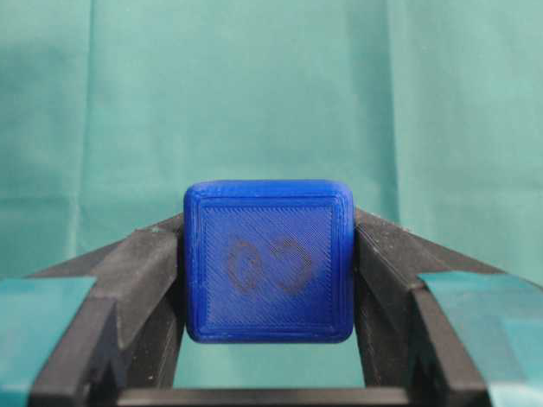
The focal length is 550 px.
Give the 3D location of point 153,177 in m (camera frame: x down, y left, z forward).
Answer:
(-0.020, 0.090, 0.418)

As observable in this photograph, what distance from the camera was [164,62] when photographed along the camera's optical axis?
433 millimetres

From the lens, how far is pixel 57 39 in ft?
1.435

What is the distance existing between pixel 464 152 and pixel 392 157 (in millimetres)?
54

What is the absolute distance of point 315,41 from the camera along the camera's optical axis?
1.421 ft

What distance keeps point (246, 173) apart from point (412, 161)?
12.5 cm

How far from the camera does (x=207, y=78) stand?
43.0cm

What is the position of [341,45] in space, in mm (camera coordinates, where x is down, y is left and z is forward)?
(-124, -55, 432)

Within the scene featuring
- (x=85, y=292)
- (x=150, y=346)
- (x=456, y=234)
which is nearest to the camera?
(x=85, y=292)

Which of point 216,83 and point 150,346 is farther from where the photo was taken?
point 216,83

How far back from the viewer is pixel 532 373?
89 mm

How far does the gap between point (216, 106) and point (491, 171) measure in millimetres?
214

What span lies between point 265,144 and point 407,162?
10.8 centimetres

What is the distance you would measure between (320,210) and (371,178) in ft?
0.939

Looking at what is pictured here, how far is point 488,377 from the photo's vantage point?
8.8cm

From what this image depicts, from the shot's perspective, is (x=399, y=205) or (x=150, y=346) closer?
(x=150, y=346)

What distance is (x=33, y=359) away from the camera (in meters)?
0.088

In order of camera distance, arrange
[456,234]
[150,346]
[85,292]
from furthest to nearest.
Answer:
[456,234] > [150,346] > [85,292]

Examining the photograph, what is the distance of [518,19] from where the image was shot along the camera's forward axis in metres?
0.433

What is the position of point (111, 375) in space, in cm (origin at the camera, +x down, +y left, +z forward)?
(3.0, 2.8, 9.5)

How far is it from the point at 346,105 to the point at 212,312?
314 mm

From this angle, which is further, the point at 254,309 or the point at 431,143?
the point at 431,143

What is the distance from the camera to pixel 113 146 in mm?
422
